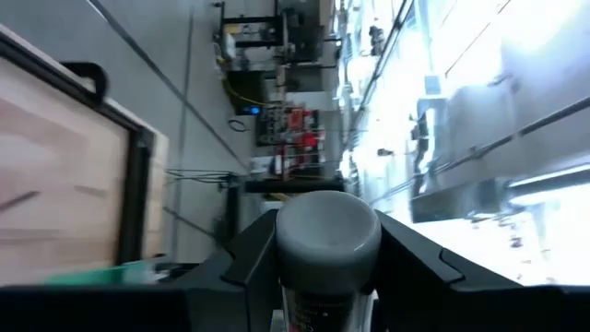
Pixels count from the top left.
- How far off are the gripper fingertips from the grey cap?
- 2.2 centimetres
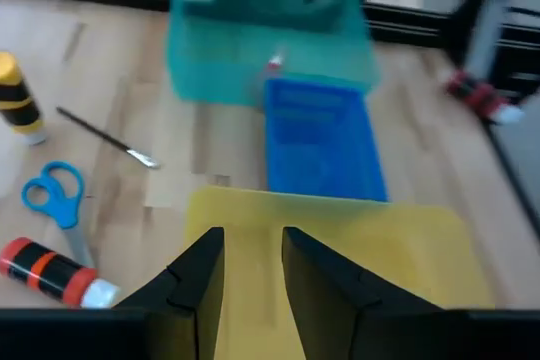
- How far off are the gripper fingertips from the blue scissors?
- 26.4 centimetres
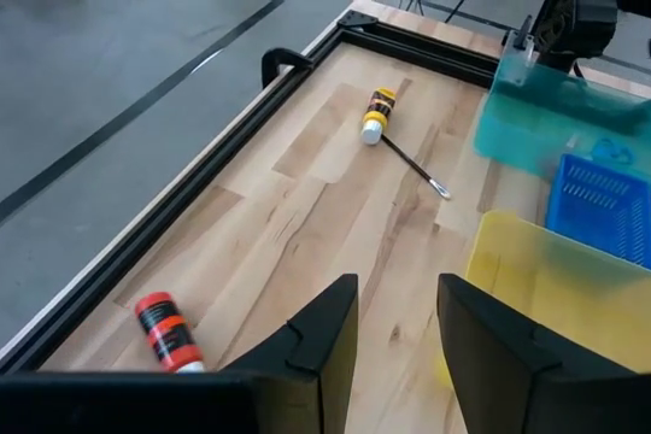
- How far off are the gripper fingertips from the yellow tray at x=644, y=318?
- 44.8 centimetres
